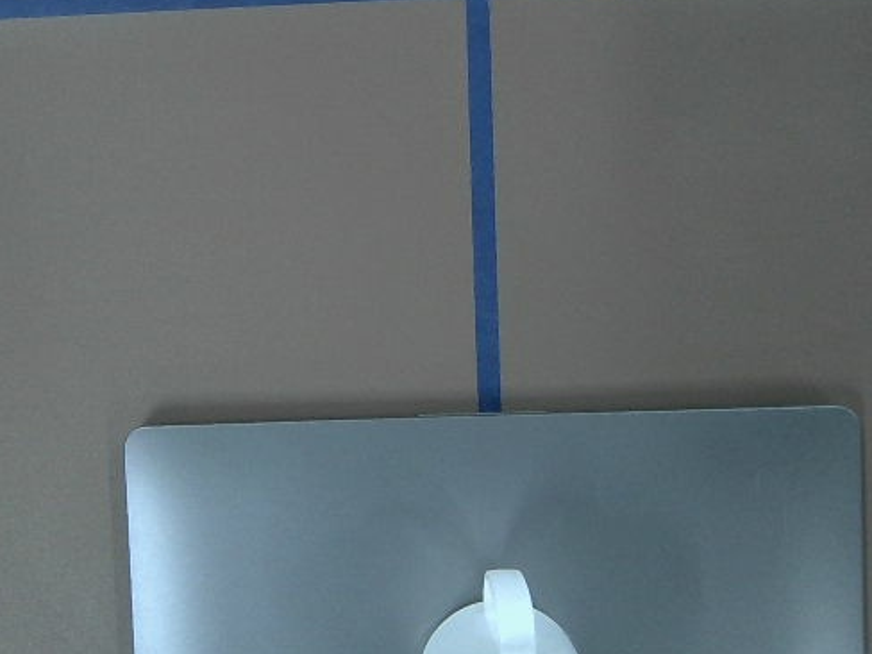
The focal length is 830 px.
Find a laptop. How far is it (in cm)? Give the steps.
Location: (347, 533)
Endpoints: (128, 548), (861, 539)
Size in pixels = √((861 - 128)² + (548 - 539)²) = 733 px
True size ≈ 30.2 cm
Distance from the camera = focal length × true size / size in pixels = 830 × 30.2 / 733 = 34.2 cm
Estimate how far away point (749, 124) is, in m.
0.34
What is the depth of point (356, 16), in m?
0.35
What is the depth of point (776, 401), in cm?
34.5
